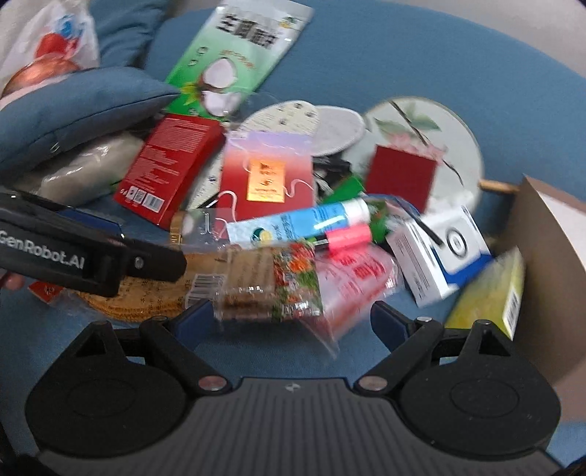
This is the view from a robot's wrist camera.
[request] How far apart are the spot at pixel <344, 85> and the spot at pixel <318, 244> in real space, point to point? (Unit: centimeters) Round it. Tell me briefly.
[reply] Just about 24 centimeters.
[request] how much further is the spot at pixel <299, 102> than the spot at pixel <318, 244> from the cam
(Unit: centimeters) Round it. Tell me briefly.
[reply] Estimated 9 centimeters.
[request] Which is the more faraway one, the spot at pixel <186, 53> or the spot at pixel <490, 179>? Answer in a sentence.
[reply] The spot at pixel <186, 53> sits farther back.
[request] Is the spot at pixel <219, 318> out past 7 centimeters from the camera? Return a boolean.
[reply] true
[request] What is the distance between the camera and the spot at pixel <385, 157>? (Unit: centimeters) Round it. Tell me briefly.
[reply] 31 centimeters, roughly.
